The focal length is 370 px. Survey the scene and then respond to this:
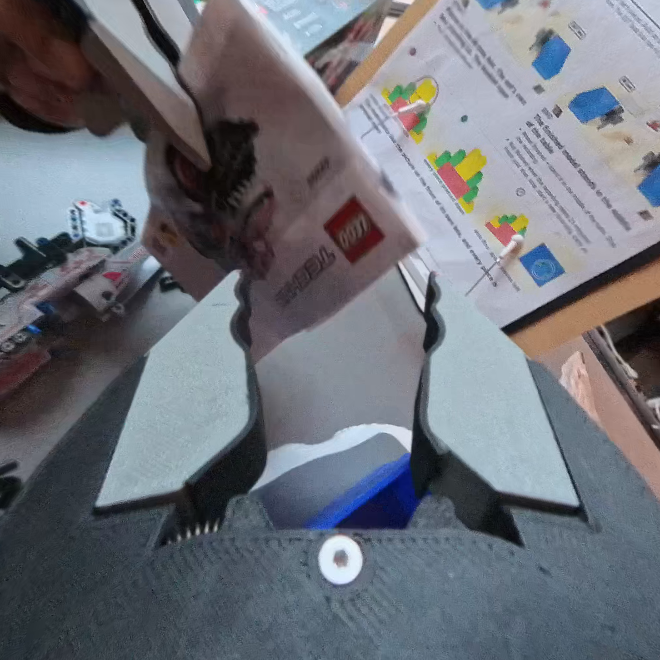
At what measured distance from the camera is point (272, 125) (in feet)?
0.48

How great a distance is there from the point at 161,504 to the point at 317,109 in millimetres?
138

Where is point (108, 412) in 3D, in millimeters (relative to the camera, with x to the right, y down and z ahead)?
(-46, 16, 78)

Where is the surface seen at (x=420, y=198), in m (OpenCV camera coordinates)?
(0.091, -0.135, 0.356)

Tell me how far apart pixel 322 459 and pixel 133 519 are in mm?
211

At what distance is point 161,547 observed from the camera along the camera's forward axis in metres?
0.06

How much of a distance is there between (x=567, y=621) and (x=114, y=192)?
0.44 metres

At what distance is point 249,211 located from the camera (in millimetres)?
177

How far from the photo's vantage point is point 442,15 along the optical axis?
318 mm

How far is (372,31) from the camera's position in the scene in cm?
44.2

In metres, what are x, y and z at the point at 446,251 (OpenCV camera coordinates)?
(0.114, -0.079, 0.350)

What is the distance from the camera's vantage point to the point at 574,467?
0.07 meters

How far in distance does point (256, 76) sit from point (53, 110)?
0.438 ft

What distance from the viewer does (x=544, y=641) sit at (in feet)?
0.15

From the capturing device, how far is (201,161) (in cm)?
16.6

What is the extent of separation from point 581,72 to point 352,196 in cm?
27.2

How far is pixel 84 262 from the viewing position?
0.28m

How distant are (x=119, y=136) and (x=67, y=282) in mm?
216
